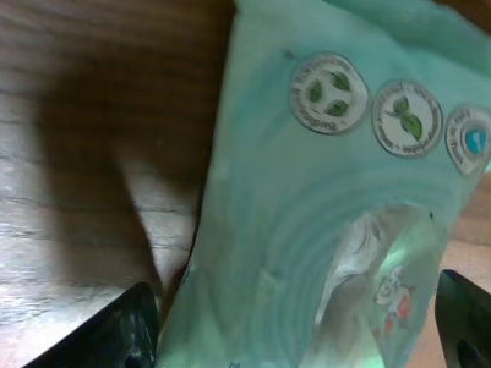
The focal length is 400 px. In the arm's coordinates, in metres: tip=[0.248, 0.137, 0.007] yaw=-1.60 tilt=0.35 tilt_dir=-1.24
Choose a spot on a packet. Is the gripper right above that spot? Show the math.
Packet: pixel (381, 104)
Spot straight below the gripper: (285, 315)
Gap right in the image ≈ 0.016 m
Gap up in the image ≈ 0.050 m
Image right, in the arm's axes = (cos(yaw), sin(yaw)) = (cos(-1.60), sin(-1.60)) = (-0.029, -1.000)
Image up, in the arm's axes = (-sin(yaw), cos(yaw)) = (1.000, -0.029)
Move = gap right · image right + gap up · image up = 0.016 · (-0.029, -1.000) + 0.050 · (1.000, -0.029) = (0.050, -0.017) m
Target = tip + move = (0.248, 0.137) + (0.050, -0.017) = (0.298, 0.120) m
Distance to move = √(0.050² + (-0.017)²) = 0.053 m
Lined up (within 0.02 m)? 0.053 ≥ 0.02, so no
